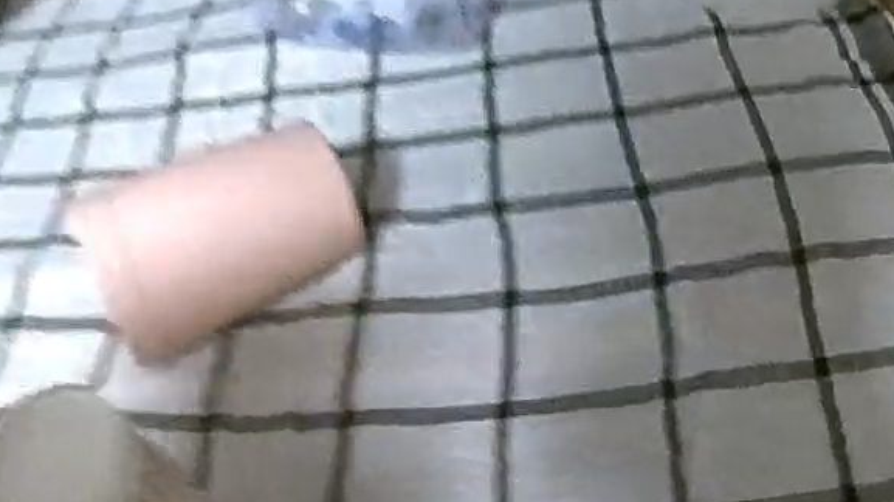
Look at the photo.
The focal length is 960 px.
(1) Does moving the checked cloth at (693,312) to the image centre require increasing its x-coordinate?
(A) yes (B) no
Solution: B
(2) Suppose someone exchanges the positions of the pink cup at (220,234) and the white paper cup at (56,473); where would the white paper cup at (56,473) sit relative to the pink cup at (220,234) in the photo, left or right?
(A) left (B) right
Solution: B
(3) If something is placed just right of the pink cup at (220,234) in the picture, is it on the side of the pink cup at (220,234) that faces the white paper cup at (56,473)?
(A) yes (B) no
Solution: B
(4) With y measured downward from the top of the image, whose center has the higher y number, the white paper cup at (56,473) or the pink cup at (220,234)?
(A) the pink cup (B) the white paper cup
Solution: B
